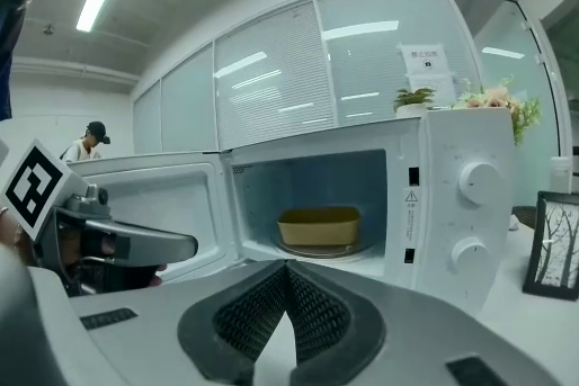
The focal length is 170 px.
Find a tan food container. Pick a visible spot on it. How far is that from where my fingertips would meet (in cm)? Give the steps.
Where the fingertips would meet: pixel (275, 257), depth ≈ 10.7 cm
Tan food container: pixel (319, 226), depth ≈ 30.2 cm
Forward = object depth - fingertip depth = 30.2 - 10.7 = 19.5 cm
Right of the fingertips ≈ 6.8 cm
Down from the fingertips ≈ 3.7 cm
Distance = √(forward² + right² + down²) = √(19.5² + 6.8² + 3.7²) = 21.0 cm
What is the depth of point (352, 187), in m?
0.454
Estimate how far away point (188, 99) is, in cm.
166.5
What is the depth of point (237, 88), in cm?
140.5
